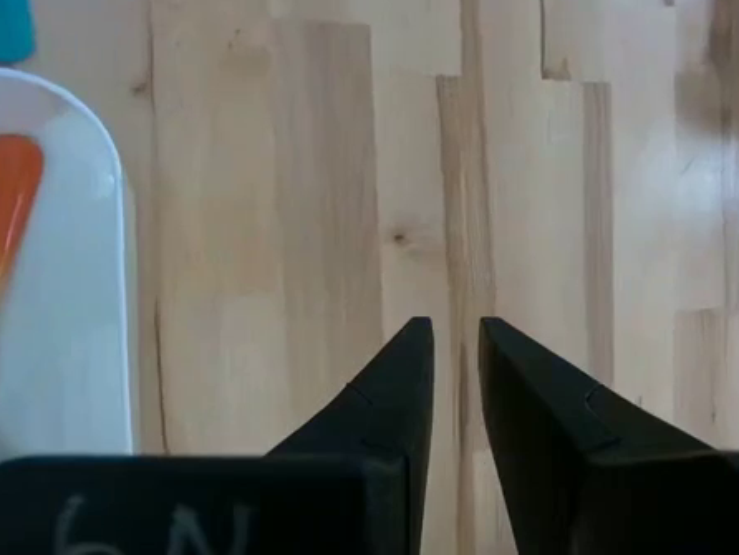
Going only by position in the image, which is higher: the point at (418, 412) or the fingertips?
The fingertips
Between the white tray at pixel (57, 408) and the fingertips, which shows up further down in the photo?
The white tray at pixel (57, 408)
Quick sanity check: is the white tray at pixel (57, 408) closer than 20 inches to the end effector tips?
Yes
